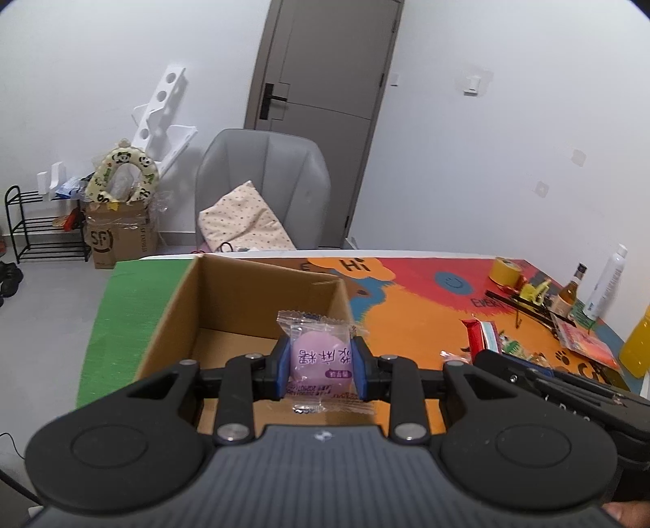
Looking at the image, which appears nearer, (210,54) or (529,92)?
(529,92)

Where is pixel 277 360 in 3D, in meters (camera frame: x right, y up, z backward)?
(-0.017, -0.034, -0.114)

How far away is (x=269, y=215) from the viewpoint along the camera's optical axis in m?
1.037

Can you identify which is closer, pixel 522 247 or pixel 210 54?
pixel 522 247

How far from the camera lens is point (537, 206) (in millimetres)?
904

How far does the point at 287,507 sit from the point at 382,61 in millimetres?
2255

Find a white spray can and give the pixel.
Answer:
(605, 282)

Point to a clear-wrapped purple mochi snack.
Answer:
(319, 360)

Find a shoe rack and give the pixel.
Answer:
(36, 227)

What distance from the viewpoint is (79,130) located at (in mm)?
1242

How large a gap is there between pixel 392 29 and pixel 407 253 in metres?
1.876

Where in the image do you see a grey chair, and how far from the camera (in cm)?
[264, 182], 106.3 cm

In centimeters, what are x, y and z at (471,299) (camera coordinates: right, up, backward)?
(30.5, -5.5, -56.5)

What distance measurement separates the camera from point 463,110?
1.196 m

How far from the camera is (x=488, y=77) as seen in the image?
101.1cm

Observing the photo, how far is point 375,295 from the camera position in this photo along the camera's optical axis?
0.504 meters

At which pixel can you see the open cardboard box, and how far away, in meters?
(259,292), 0.322 meters

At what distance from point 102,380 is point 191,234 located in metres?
1.763

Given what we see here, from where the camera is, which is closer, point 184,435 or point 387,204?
point 184,435

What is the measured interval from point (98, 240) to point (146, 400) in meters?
1.796

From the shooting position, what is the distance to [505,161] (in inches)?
40.16

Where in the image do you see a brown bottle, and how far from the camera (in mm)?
[569,294], 539 mm

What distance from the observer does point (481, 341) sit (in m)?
0.197
